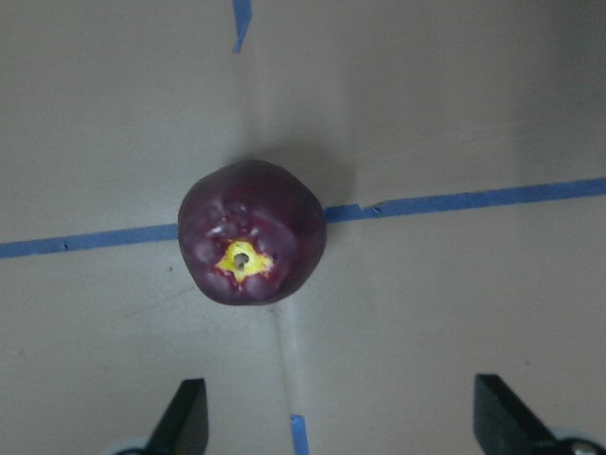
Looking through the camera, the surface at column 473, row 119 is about 24.7 cm away.
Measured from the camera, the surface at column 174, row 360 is 29.6 cm away.
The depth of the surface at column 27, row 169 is 27.3 cm.
